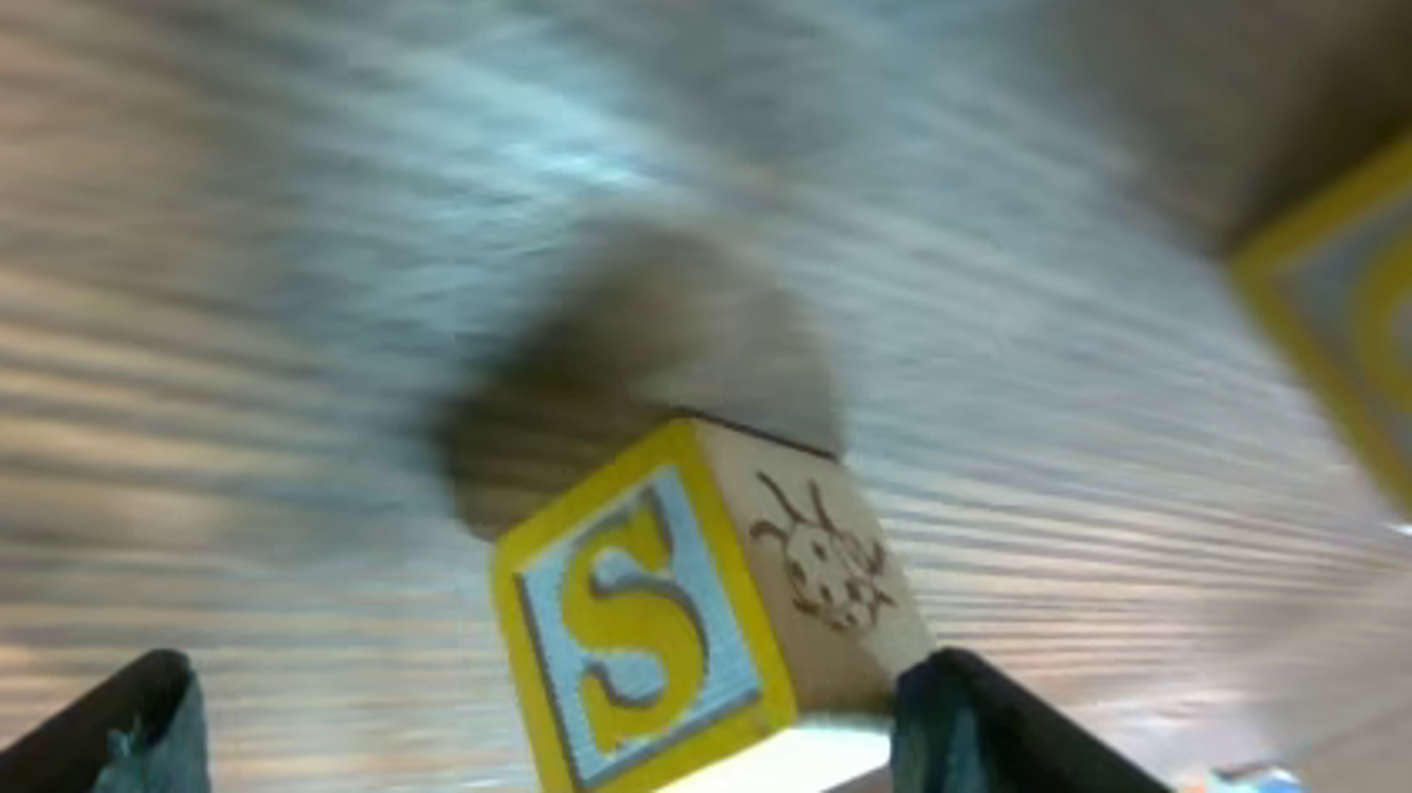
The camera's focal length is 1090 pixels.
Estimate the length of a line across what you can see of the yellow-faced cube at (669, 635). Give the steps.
Physical span ≈ 4.0 cm
Opposite edges: (521, 695), (885, 550)
Span in the image = √((885 − 521)² + (695 − 550)²) = 392 px
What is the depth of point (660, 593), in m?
0.094
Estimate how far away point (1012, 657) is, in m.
0.225
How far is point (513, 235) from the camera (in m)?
0.073
